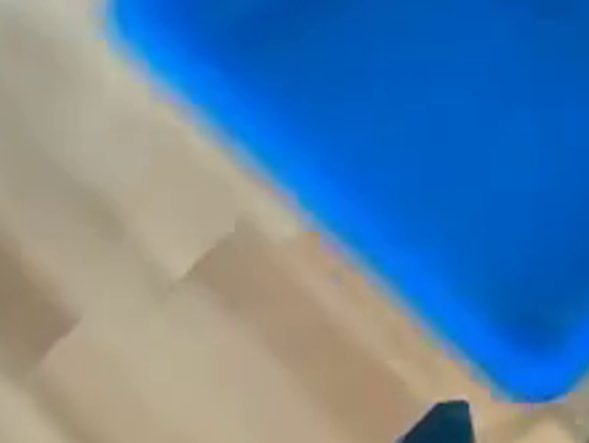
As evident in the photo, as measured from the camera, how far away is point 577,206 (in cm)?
21.3

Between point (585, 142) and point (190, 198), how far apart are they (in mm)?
214

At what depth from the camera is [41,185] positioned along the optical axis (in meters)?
0.41

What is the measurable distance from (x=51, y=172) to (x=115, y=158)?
0.03m

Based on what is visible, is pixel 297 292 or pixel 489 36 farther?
pixel 297 292

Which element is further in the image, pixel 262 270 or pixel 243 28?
pixel 262 270

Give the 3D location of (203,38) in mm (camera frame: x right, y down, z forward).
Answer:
(-18, -39, 197)

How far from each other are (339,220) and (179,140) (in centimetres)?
24.2

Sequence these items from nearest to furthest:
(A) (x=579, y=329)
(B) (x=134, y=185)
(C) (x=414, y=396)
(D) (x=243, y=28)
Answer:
(A) (x=579, y=329) < (D) (x=243, y=28) < (C) (x=414, y=396) < (B) (x=134, y=185)

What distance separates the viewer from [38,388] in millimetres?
396

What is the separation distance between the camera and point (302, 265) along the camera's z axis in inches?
15.00

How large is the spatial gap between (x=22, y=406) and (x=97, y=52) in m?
0.16

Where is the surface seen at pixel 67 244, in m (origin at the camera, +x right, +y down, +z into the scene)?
(-0.096, 0.011, 0.402)

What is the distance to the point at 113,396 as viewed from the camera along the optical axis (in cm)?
38.9

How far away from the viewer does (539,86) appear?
22.1cm

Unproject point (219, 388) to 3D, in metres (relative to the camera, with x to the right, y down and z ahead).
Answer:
(-0.031, 0.072, 0.381)

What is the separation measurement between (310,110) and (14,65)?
235mm

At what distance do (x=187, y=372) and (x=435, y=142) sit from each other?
201mm

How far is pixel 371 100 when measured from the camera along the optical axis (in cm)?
22.5

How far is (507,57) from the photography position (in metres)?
0.22

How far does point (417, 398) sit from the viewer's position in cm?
36.3

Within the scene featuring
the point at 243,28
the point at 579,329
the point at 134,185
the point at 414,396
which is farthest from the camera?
the point at 134,185

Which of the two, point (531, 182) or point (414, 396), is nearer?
point (531, 182)
